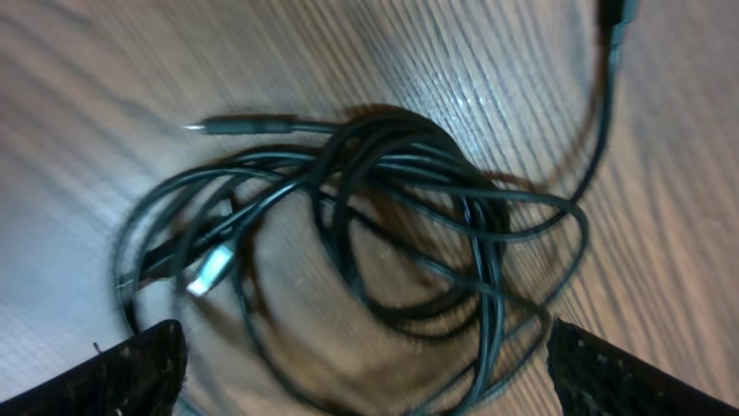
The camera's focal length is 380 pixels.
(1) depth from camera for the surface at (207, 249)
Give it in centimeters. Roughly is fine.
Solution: 16 cm
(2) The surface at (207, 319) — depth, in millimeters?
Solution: 178 mm
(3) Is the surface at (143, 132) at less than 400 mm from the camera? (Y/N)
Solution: Y
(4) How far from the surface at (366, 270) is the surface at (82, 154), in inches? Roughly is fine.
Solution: 5 in
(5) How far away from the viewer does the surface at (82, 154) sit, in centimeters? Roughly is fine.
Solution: 15 cm
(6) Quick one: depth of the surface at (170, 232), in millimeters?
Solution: 164 mm
